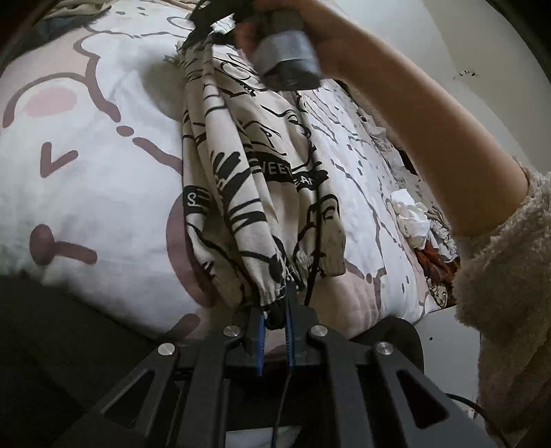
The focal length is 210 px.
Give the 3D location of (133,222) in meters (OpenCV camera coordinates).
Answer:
(-0.072, -0.006, 0.091)

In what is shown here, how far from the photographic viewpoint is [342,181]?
1.105 feet

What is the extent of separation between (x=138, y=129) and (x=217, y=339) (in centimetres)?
14.0

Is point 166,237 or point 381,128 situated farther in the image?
point 381,128

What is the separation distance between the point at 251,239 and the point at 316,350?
2.34 inches

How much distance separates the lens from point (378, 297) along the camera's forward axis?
0.269 metres

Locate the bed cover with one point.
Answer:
(86, 155)

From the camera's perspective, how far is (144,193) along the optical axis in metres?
0.101

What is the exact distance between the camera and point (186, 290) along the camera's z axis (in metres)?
0.103

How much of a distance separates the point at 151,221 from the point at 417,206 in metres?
0.729

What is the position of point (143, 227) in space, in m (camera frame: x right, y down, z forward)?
(-0.067, -0.004, 0.095)

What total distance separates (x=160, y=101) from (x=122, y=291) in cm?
15.4

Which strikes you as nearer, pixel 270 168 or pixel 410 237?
pixel 270 168

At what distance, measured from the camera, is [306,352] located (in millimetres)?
69

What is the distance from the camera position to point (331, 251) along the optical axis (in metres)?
0.169

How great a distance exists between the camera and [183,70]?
16.3 centimetres

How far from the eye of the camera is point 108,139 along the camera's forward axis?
0.091 metres

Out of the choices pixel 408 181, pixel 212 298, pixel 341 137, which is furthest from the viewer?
pixel 408 181
